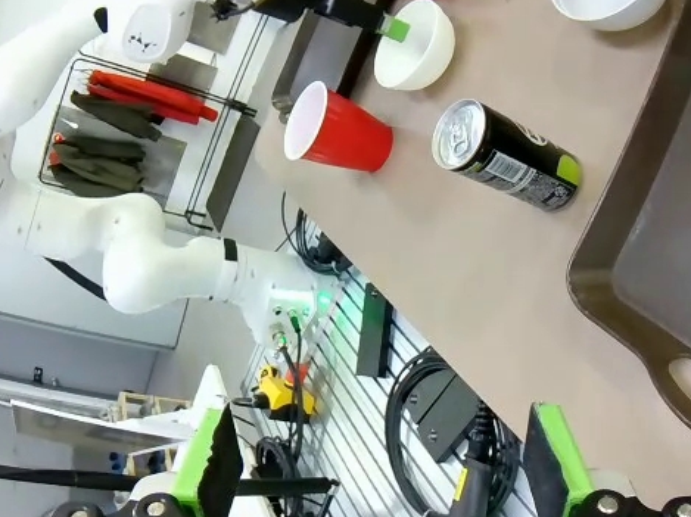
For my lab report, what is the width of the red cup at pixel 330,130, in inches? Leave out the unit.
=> 3.0
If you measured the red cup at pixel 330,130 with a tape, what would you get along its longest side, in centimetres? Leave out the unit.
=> 12.5
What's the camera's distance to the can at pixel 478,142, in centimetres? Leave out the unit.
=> 33.8
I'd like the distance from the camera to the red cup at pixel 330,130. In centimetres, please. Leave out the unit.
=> 56.6
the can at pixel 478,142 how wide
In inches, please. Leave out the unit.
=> 2.0
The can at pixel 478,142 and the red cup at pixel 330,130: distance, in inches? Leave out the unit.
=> 10.4
